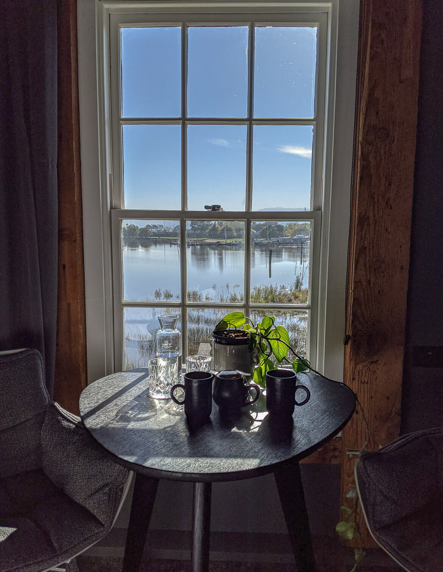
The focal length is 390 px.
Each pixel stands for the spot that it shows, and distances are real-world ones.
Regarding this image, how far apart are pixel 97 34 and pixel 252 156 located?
812 millimetres

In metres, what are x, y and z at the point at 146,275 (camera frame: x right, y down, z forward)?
(-0.34, -0.05, 1.81)

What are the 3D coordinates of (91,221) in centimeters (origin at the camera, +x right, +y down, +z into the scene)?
(-57, -28, 171)

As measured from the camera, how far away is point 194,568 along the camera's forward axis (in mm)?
974

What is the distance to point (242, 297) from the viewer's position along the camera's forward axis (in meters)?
1.80

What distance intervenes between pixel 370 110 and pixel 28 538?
1.77m

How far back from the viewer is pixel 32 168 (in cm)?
155

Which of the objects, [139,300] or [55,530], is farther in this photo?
[139,300]

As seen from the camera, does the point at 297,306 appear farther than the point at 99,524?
Yes

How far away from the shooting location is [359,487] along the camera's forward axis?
1.14m

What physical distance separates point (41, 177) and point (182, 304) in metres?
0.77

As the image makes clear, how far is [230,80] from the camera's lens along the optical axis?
5.61ft

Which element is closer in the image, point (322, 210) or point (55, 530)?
point (55, 530)

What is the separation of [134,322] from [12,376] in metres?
0.61

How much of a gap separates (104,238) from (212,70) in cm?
86

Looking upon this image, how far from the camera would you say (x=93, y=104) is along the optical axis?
1.66 meters

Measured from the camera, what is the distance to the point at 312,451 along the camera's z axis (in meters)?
0.94

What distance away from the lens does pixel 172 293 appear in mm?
1808

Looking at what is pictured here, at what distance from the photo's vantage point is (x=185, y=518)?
5.74 ft

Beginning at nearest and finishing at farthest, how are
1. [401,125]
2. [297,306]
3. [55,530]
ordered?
1. [55,530]
2. [401,125]
3. [297,306]

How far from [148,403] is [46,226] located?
2.81 feet

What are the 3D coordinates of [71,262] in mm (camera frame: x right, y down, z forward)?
(-650, -103, 1709)

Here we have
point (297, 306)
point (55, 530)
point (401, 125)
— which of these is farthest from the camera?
point (297, 306)
